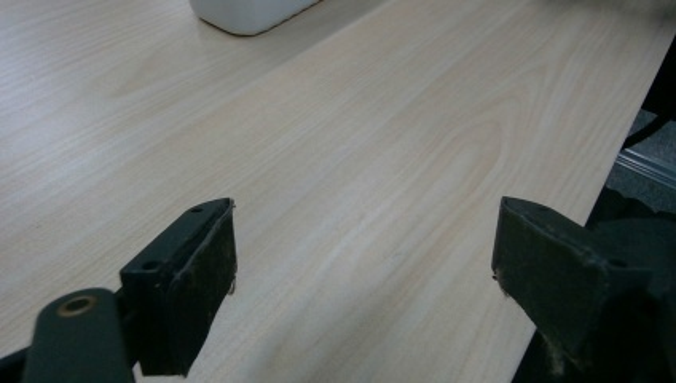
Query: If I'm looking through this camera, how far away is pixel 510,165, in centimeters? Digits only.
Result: 19
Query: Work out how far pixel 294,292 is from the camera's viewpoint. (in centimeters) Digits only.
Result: 14
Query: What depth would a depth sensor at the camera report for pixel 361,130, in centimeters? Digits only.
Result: 19
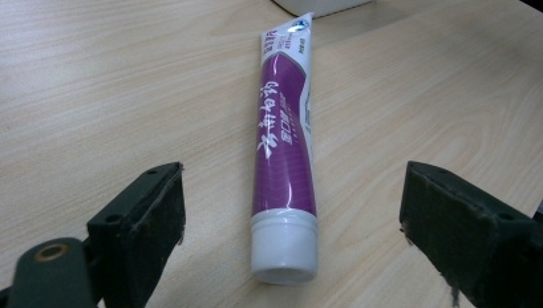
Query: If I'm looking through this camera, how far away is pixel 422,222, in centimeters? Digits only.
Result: 8
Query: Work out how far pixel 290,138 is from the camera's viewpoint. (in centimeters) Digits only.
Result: 14
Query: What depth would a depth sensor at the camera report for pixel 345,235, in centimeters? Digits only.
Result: 15
